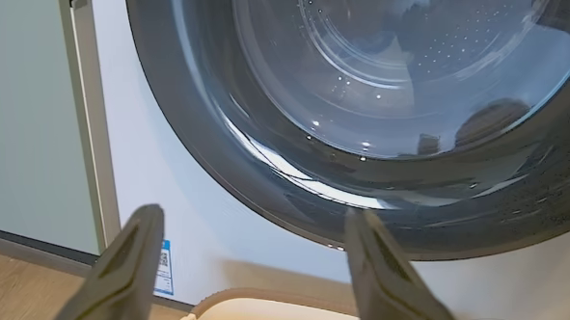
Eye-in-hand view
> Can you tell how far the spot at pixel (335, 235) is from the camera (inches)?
around 19.4 inches
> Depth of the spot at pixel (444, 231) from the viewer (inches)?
around 17.9 inches
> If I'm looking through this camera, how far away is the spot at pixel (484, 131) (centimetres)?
around 42.9 centimetres
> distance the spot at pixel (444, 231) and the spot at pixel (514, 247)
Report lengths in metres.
around 0.060 metres
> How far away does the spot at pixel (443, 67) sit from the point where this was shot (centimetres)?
around 42.9 centimetres
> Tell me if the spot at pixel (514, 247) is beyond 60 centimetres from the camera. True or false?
false
